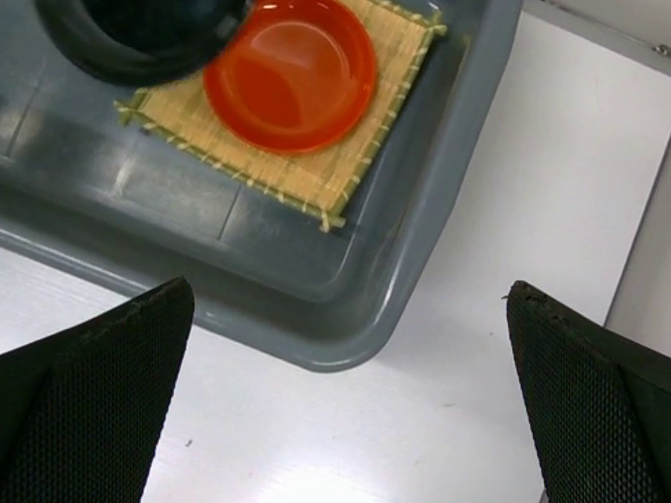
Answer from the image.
[INFO] the surface at (90,43)–the surface at (630,476) distance: 14 inches
[INFO] distant one of the surface at (630,476), the surface at (93,147): the surface at (93,147)
[INFO] viewer distance to the surface at (496,15): 14 inches
[INFO] Distance (the surface at (496,15), the surface at (93,147)): 14 inches
[INFO] Euclidean distance the surface at (120,225) to the surface at (181,471): 9 inches
[INFO] far object the surface at (90,43) vs the surface at (181,471): the surface at (181,471)
[INFO] the surface at (98,31) depth: 13 inches
